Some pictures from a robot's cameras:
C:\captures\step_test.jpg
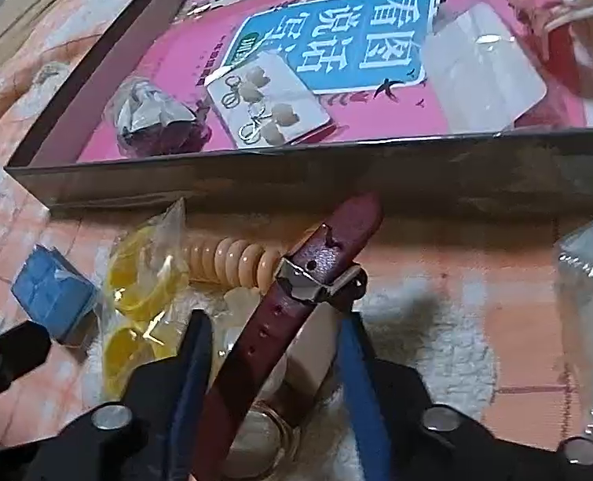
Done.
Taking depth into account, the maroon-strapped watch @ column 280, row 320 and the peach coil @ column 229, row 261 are 5.5 centimetres apart.
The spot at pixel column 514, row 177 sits 12.7 centimetres from the camera.
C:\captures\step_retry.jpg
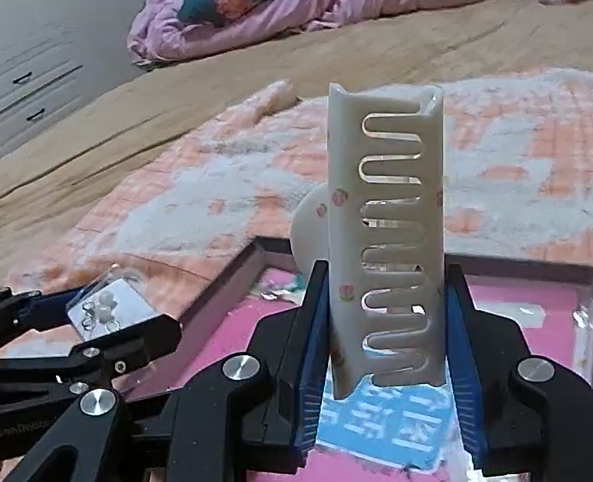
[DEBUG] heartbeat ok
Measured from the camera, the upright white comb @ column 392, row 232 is 11.1 centimetres away.
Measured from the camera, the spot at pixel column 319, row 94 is 90.5 centimetres away.
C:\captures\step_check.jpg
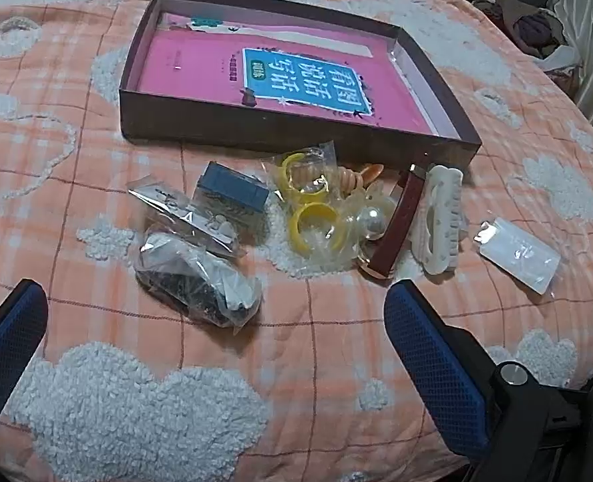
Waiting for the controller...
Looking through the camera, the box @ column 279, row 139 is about 29.9 centimetres away.
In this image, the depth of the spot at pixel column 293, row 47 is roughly 42.1 centimetres.
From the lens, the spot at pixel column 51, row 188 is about 23.2 centimetres away.
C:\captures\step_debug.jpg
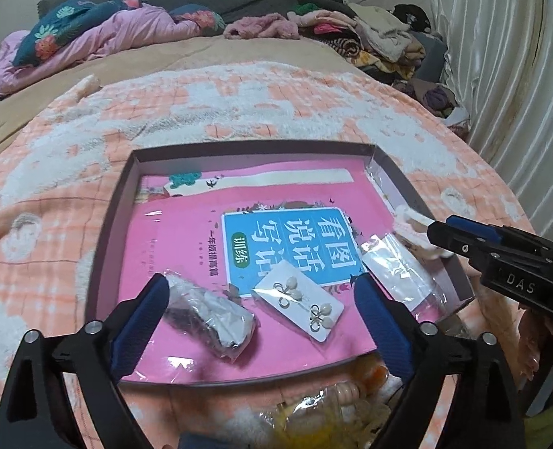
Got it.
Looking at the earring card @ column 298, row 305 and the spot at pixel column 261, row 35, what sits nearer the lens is the earring card @ column 298, row 305.
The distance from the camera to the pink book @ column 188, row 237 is 21.1 centimetres.
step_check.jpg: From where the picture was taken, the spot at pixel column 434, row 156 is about 33.8 centimetres away.
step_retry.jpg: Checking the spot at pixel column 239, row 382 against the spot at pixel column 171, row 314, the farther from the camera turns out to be the spot at pixel column 171, row 314.
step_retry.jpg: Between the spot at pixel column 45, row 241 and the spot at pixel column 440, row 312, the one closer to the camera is the spot at pixel column 440, row 312.
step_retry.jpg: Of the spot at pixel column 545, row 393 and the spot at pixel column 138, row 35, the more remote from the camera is the spot at pixel column 138, row 35.
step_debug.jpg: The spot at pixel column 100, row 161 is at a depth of 26.3 centimetres.
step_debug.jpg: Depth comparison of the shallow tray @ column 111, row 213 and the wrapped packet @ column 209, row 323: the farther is the shallow tray.
